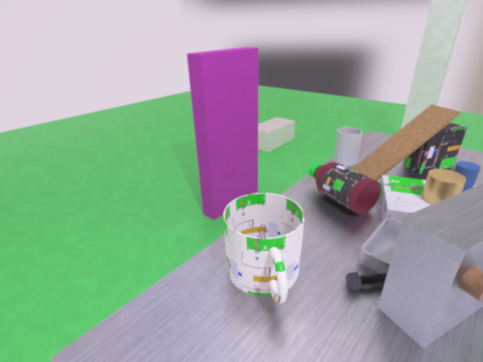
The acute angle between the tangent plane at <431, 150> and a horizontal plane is 90 deg.
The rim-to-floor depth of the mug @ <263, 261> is 8 cm.
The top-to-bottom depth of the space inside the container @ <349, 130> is 7 cm.
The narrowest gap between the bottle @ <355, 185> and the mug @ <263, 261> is 14 cm.
